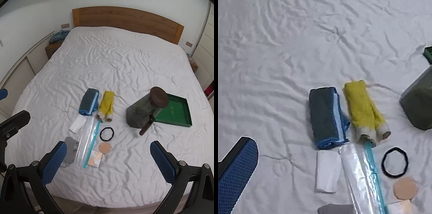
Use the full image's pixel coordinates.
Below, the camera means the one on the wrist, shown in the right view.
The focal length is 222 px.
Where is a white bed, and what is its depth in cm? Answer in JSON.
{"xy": [284, 21], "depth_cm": 83.8}
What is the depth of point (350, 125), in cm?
54.0
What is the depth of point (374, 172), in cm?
46.1
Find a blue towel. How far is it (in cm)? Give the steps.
Location: (326, 117)
Endpoints: (309, 120), (345, 115)
Size in pixels = sqrt((345 - 309)^2 + (120 - 115)^2) = 36 px
Physical size: about 8.6 cm
Depth = focal length * physical size / size in pixels = 222 * 8.6 / 36 = 53.0 cm
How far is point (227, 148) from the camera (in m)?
0.472
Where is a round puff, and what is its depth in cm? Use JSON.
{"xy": [404, 188], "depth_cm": 43.4}
